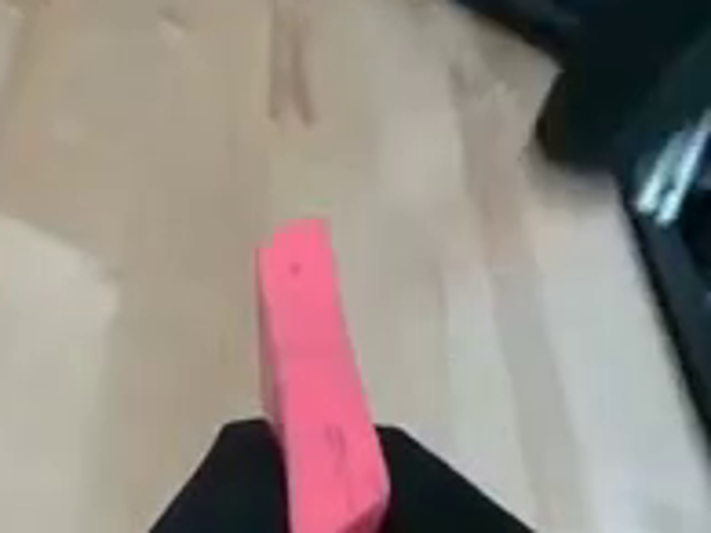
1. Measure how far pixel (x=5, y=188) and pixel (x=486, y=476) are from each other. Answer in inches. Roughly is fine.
6 inches
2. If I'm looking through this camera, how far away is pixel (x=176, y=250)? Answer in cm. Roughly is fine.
34 centimeters
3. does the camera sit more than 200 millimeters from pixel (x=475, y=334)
Yep
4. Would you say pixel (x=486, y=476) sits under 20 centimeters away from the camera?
Nope
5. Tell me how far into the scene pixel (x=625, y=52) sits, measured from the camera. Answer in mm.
114 millimeters
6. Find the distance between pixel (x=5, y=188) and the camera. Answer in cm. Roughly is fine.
32 centimeters
